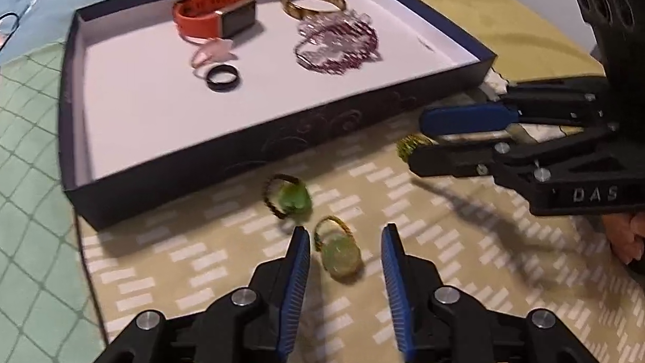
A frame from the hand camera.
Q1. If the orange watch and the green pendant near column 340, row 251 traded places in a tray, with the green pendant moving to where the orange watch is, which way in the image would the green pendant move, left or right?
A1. left

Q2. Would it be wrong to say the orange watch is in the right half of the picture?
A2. yes

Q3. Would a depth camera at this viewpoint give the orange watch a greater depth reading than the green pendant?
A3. yes

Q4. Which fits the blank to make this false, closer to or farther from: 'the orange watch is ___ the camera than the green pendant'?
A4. closer to

